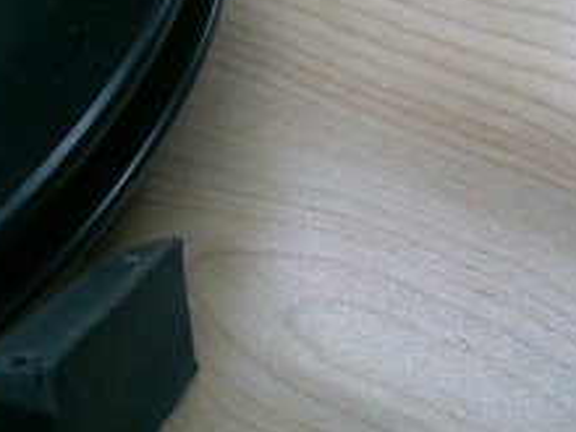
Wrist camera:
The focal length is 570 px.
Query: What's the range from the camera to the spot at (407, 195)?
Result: About 11.2 centimetres from the camera.
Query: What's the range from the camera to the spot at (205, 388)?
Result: About 10.0 centimetres from the camera.
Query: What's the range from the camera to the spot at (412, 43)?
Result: About 13.2 centimetres from the camera.
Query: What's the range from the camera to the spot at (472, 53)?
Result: About 12.8 centimetres from the camera.
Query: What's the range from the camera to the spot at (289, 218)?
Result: About 11.4 centimetres from the camera.
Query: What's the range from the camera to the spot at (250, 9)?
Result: About 14.5 centimetres from the camera.
